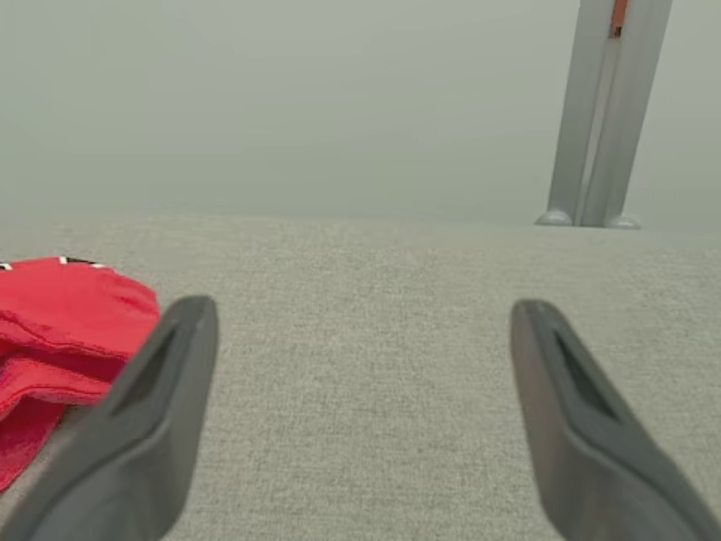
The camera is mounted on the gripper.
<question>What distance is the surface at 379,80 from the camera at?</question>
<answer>Roughly 0.708 m.</answer>
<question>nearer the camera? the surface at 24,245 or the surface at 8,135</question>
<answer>Pretty sure it's the surface at 24,245.</answer>
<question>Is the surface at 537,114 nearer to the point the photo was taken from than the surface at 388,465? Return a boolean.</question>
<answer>False</answer>
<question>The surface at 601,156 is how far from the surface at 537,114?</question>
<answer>It's about 0.079 m.</answer>
